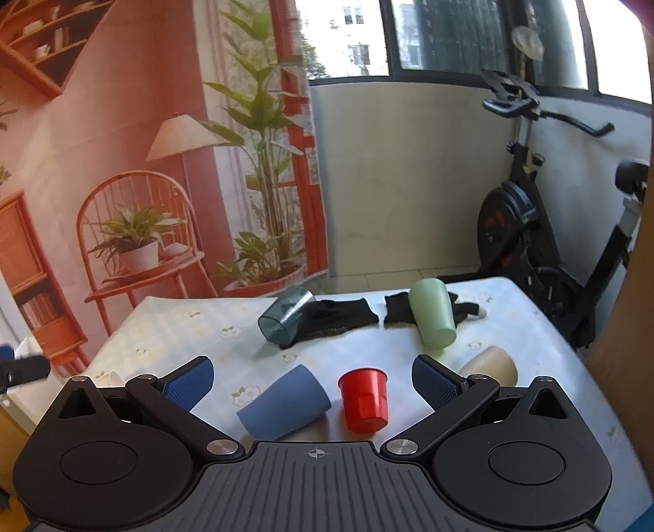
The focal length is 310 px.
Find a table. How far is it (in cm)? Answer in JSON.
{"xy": [171, 327], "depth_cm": 58.1}
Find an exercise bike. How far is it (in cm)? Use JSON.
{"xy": [543, 228], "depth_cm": 83.9}
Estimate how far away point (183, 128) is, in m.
0.784
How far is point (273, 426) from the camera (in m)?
0.325
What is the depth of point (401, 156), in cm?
126.9
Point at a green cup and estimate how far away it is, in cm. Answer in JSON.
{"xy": [433, 317], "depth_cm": 44.3}
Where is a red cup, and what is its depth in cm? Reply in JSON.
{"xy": [363, 399], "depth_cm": 33.4}
